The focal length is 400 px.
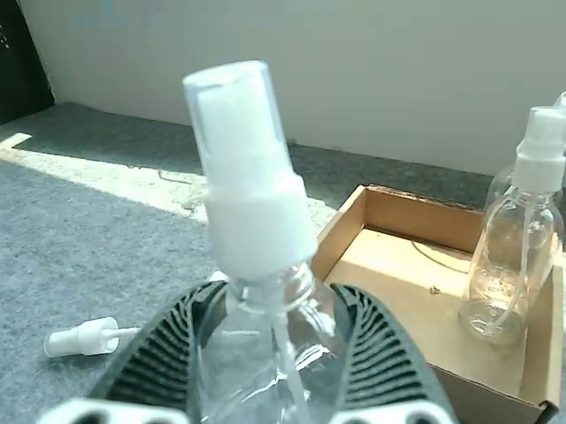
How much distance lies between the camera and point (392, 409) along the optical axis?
76mm

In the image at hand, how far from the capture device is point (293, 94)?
1.593 ft

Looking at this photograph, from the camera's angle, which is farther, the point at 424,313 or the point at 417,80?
the point at 417,80

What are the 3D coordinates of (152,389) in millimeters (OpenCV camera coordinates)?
(-28, 36, 81)

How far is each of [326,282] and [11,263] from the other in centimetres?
27.1

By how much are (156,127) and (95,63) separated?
0.473ft

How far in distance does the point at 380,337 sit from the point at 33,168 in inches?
20.88

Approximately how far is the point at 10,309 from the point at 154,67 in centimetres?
38.1

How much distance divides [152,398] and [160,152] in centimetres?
47.1

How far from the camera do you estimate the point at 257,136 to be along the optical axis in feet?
0.29

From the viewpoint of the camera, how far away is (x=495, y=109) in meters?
0.40

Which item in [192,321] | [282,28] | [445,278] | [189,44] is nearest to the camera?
[192,321]

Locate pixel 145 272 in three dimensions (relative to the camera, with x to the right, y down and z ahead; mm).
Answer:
(-120, 49, 326)

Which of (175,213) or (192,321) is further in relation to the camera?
(175,213)

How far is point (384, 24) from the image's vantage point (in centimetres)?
40.2

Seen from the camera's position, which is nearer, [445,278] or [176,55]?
[445,278]

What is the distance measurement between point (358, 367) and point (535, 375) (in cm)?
17.6

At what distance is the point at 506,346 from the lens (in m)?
0.25

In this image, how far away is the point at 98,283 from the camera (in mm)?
318

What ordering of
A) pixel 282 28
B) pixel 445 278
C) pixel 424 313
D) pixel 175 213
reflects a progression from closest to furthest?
pixel 424 313, pixel 445 278, pixel 175 213, pixel 282 28

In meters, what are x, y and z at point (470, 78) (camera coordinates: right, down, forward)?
(0.174, -0.132, 0.393)

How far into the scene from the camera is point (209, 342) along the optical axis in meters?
0.11

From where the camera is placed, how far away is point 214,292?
0.11m
